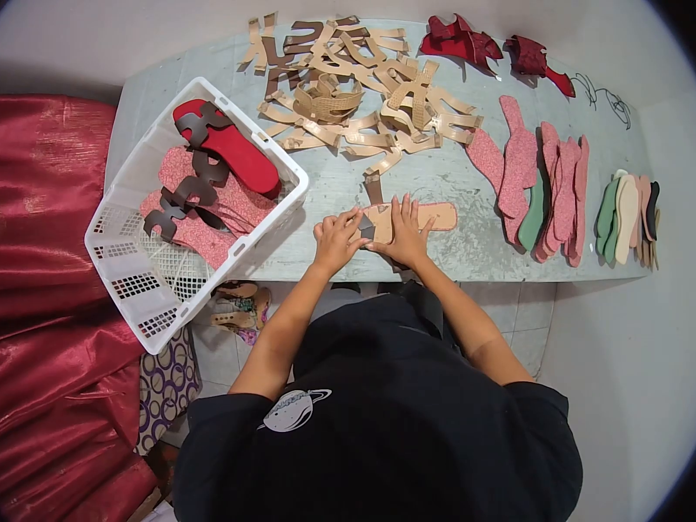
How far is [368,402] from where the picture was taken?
200 millimetres

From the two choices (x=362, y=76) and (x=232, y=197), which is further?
(x=362, y=76)

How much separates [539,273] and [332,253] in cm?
50.6

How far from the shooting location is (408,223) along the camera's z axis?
523 millimetres

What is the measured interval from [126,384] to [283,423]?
2.995ft

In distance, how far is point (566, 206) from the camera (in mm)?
468

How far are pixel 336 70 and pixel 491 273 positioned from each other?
1.858 ft

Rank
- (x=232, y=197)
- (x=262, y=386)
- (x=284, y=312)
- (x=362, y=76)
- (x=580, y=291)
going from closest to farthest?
(x=262, y=386), (x=284, y=312), (x=232, y=197), (x=362, y=76), (x=580, y=291)

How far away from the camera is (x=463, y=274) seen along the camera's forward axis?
0.549 metres

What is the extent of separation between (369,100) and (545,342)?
64.28 inches

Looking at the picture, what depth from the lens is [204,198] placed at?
1.321ft

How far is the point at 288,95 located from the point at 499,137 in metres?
0.510

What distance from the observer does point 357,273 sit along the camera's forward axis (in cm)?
55.4

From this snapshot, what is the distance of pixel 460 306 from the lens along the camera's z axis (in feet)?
1.216

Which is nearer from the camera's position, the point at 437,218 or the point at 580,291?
the point at 437,218

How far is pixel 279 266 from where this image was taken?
1.852 ft

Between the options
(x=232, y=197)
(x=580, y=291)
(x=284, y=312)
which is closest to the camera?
(x=284, y=312)

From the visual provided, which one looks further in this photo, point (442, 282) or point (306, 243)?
point (306, 243)

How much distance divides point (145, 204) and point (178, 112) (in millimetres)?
198

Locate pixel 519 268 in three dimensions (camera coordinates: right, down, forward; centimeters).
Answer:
(41.0, 1.7, 54.4)

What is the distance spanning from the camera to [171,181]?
0.369 m

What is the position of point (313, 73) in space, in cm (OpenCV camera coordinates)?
(-6.9, -42.3, 49.5)

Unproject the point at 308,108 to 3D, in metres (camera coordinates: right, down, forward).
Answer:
(-0.074, -0.309, 0.476)
